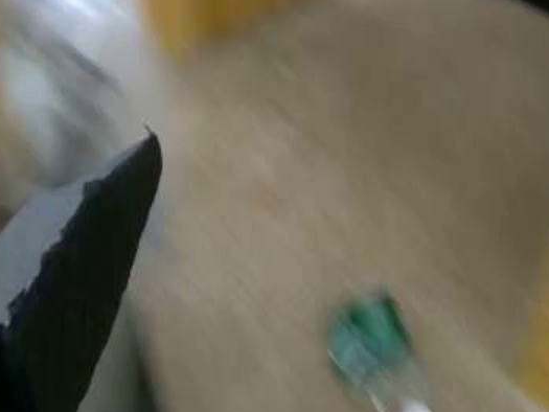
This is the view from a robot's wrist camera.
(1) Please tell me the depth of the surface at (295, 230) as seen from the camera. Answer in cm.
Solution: Approximately 74.3 cm.
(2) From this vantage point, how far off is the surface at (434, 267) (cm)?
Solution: Approximately 69.6 cm.
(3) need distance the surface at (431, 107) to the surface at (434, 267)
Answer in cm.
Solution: Approximately 27.8 cm.
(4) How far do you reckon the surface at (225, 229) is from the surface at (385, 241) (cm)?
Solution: Approximately 23.1 cm.
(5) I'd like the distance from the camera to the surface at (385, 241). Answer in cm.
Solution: Approximately 72.5 cm.
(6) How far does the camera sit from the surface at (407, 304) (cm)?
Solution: Approximately 66.8 cm.
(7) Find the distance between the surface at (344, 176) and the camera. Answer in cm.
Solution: Approximately 80.0 cm.
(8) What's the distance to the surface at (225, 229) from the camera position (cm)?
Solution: Approximately 75.0 cm.
